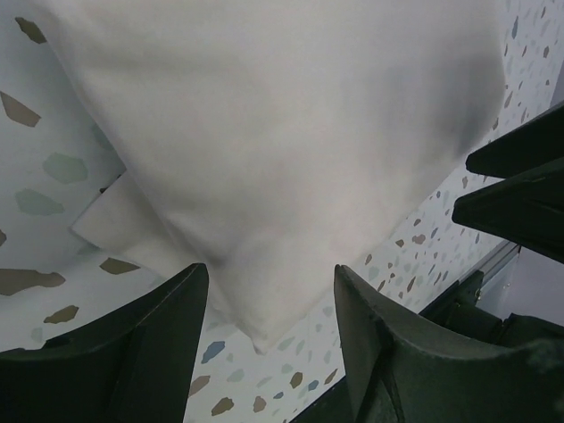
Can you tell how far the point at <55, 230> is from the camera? It's roughly 0.146 metres from the lens.
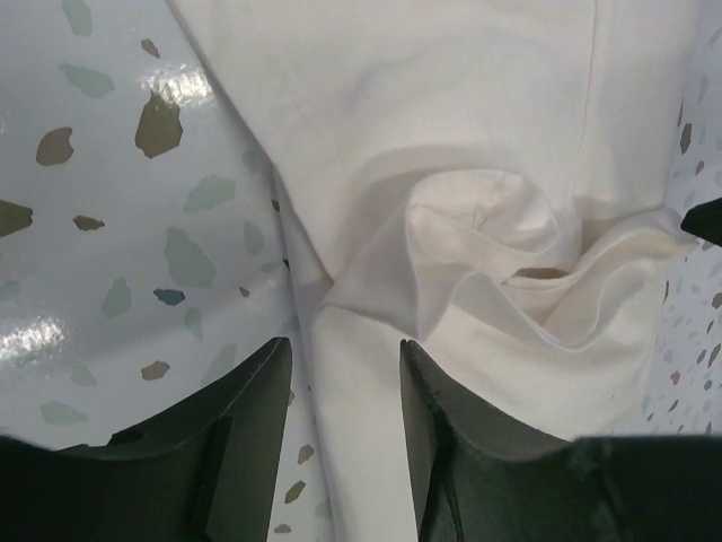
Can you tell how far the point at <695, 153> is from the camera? It's roughly 0.311 metres from the lens.
